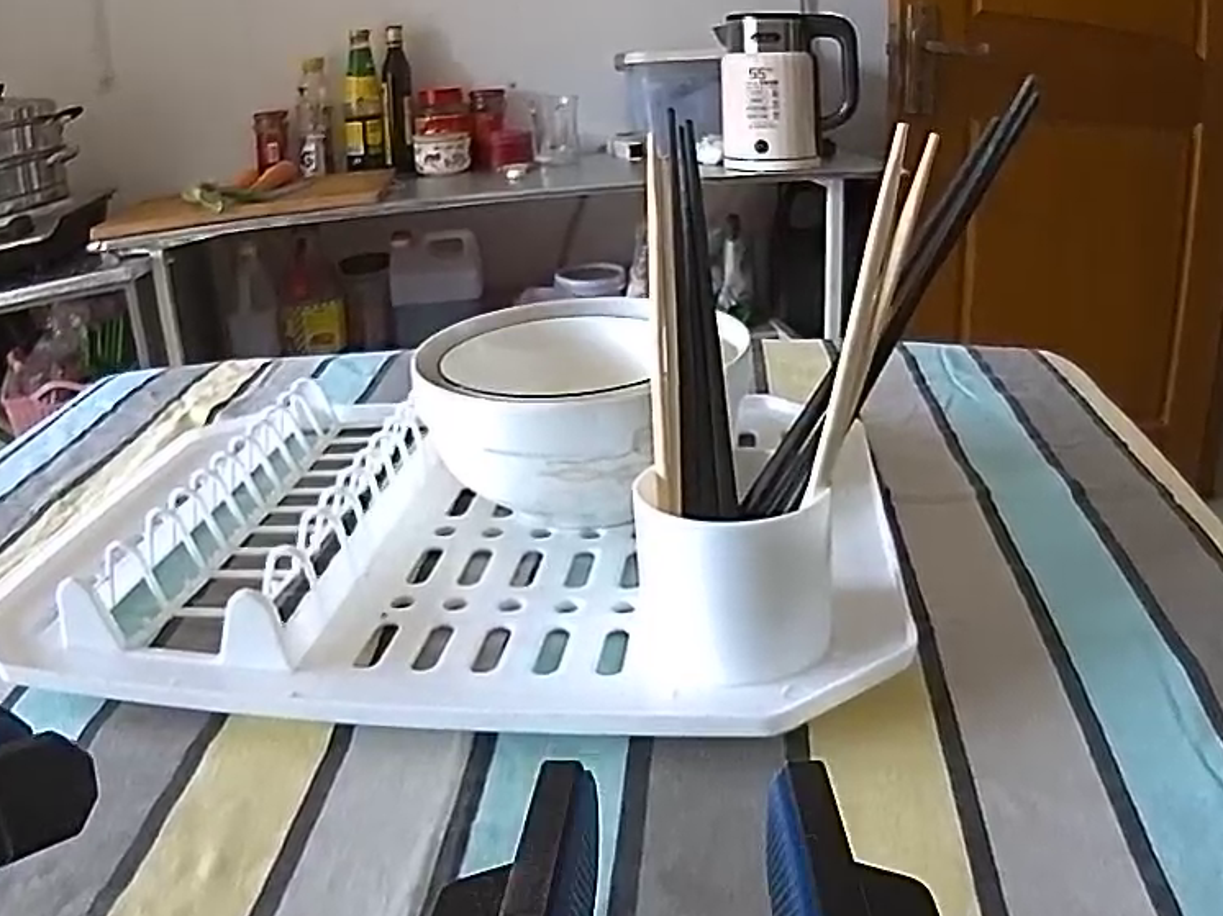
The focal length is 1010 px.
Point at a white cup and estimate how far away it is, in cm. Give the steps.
Location: (730, 598)
Edge pixels: (638, 580), (831, 576)
Span in the image = sqrt((831 - 638)**2 + (580 - 576)**2) = 193 px
Actual span ~ 6.4 cm
Depth = focal length * actual span / span in the image = 1010 * 6.4 / 193 = 33.5 cm
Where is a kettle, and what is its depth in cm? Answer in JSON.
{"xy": [776, 110], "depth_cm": 135.8}
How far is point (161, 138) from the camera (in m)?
1.56
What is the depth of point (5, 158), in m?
1.25
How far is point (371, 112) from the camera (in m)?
1.59
